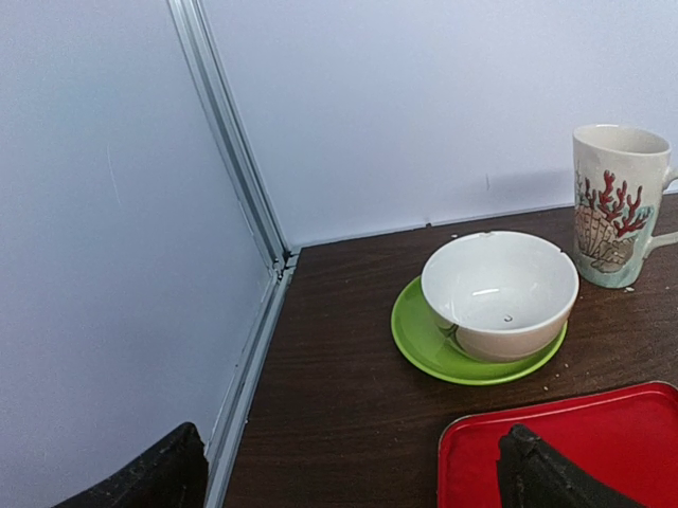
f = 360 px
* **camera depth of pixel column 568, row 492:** 6 centimetres
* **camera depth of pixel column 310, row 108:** 42 centimetres
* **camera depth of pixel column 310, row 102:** 42 centimetres
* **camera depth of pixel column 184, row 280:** 31 centimetres
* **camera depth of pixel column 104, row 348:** 20 centimetres
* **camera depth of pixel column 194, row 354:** 30 centimetres
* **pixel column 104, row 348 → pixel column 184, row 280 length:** 12 centimetres
